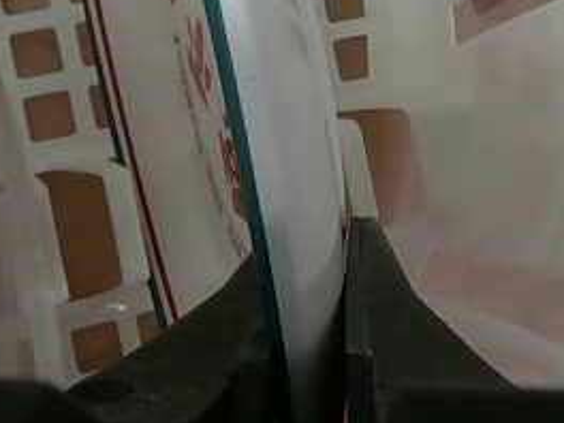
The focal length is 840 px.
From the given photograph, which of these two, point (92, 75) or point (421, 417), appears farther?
point (92, 75)

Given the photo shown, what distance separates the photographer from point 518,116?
23.8cm

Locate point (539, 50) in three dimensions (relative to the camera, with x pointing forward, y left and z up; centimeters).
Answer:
(22.3, -7.1, 4.4)

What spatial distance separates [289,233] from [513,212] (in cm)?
15.3

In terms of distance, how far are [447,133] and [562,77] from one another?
0.188 feet

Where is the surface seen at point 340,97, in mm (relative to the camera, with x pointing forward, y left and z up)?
(299, -21, 41)

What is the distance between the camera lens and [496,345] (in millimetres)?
214

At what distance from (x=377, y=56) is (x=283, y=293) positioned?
0.22 meters

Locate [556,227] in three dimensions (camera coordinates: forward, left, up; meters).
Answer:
(0.205, -0.069, -0.004)

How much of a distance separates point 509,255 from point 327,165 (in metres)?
0.14

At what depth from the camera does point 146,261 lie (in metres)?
0.25

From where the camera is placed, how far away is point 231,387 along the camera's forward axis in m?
0.08

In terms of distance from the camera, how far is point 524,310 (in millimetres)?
209

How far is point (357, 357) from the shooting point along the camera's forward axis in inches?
3.39

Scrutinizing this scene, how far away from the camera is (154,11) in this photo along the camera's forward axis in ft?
0.65

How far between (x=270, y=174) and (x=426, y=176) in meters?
0.18

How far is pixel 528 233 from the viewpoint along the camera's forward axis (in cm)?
22.0

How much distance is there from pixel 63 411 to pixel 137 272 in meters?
0.22

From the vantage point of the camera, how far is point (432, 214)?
267mm
